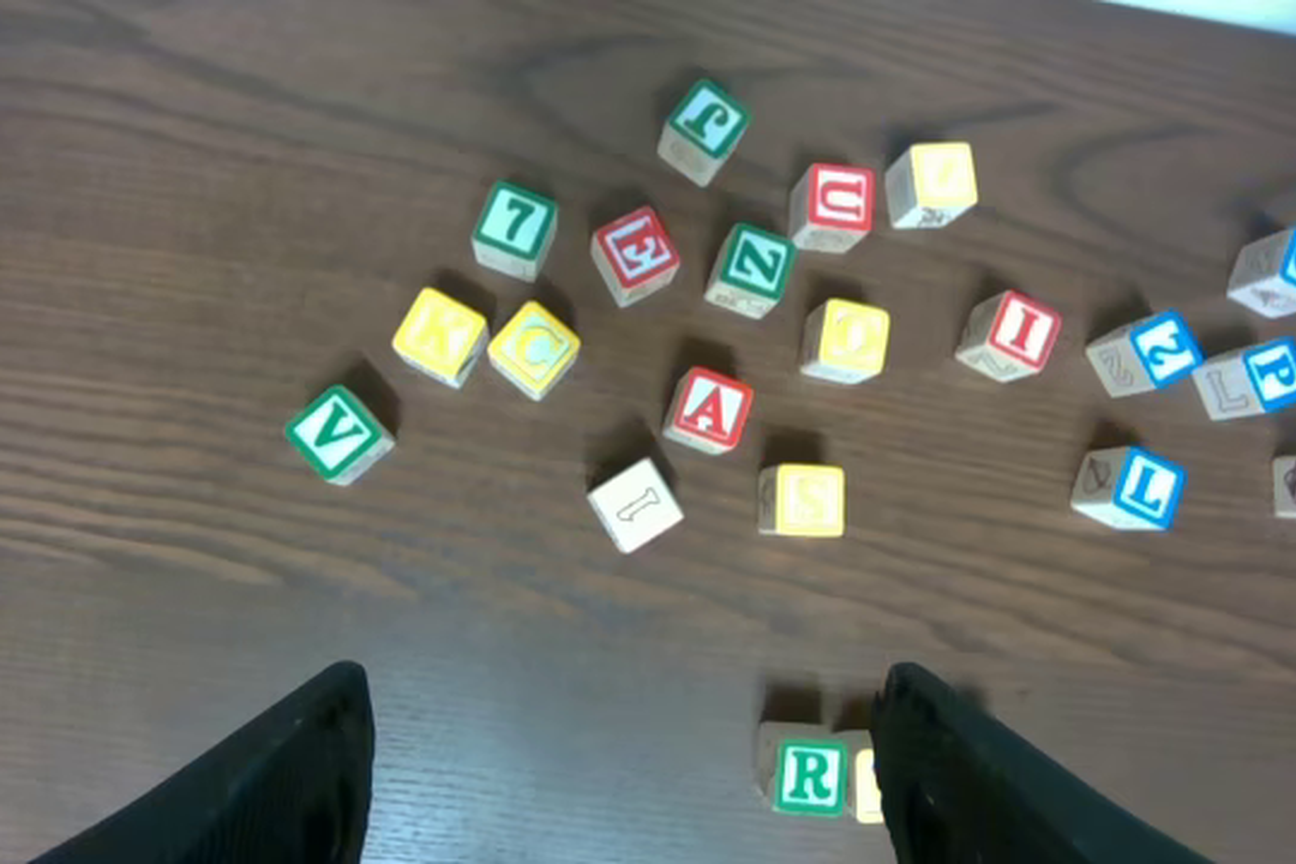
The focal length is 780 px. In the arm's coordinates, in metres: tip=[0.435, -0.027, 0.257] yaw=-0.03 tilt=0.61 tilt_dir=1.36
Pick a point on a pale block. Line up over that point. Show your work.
Pale block: at (637, 505)
Where the gripper would land: (543, 592)
Offset right in the picture ~ 0.038 m
Offset up in the picture ~ 0.038 m
Picture right, in the arm's axes = (cos(yaw), sin(yaw)) = (cos(-0.03), sin(-0.03)) = (1.000, -0.030)
Picture up, in the arm's axes = (-sin(yaw), cos(yaw)) = (0.030, 1.000)
Move = offset right * picture right + offset up * picture up = 0.038 * (1.000, -0.030) + 0.038 * (0.030, 1.000) = (0.039, 0.037) m
Goal = tip + move = (0.435, -0.027) + (0.039, 0.037) = (0.474, 0.010) m
Distance to move = sqrt(0.039**2 + 0.037**2) = 0.054 m
Lined up before the move (within 0.02 m)? 0.054 >= 0.02, so no
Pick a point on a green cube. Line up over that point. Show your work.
Green cube: at (337, 433)
Where the gripper would land: (543, 592)
Offset right in the picture ~ -0.087 m
Offset up in the picture ~ 0.066 m
Picture right, in the arm's axes = (cos(yaw), sin(yaw)) = (cos(-0.03), sin(-0.03)) = (1.000, -0.030)
Picture up, in the arm's axes = (-sin(yaw), cos(yaw)) = (0.030, 1.000)
Move = offset right * picture right + offset up * picture up = -0.087 * (1.000, -0.030) + 0.066 * (0.030, 1.000) = (-0.085, 0.069) m
Goal = tip + move = (0.435, -0.027) + (-0.085, 0.069) = (0.350, 0.042) m
Distance to move = sqrt((-0.085)**2 + 0.069**2) = 0.109 m
Lined up before the move (within 0.02 m)? 0.109 >= 0.02, so no
